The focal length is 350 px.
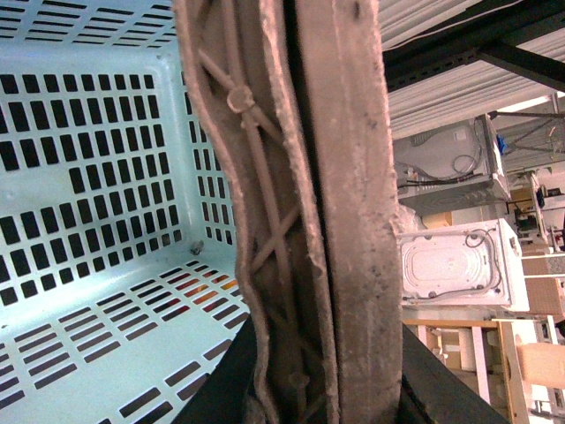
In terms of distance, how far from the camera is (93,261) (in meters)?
0.320

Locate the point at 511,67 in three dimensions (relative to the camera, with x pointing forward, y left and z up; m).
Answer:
(0.661, -0.436, 0.282)

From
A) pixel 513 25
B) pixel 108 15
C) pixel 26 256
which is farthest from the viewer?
pixel 513 25

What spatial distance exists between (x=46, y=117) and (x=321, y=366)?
0.301 m

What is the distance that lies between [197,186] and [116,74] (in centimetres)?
12.7

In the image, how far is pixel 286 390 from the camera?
0.074m

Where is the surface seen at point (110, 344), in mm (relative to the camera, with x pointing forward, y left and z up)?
(265, 129, -97)

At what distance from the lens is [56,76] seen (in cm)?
27.4

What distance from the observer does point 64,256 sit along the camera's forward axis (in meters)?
0.304

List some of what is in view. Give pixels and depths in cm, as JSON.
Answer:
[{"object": "slotted basket wall", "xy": [87, 177], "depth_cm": 30.5}]

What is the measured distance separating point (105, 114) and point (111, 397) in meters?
0.224

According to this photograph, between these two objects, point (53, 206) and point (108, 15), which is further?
point (53, 206)

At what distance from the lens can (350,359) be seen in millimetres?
68

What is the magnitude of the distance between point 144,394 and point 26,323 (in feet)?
0.461

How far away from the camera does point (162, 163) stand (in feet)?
1.154

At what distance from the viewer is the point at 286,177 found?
74mm

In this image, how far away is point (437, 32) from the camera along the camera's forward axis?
27.59 inches

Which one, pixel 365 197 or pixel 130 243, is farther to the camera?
pixel 130 243
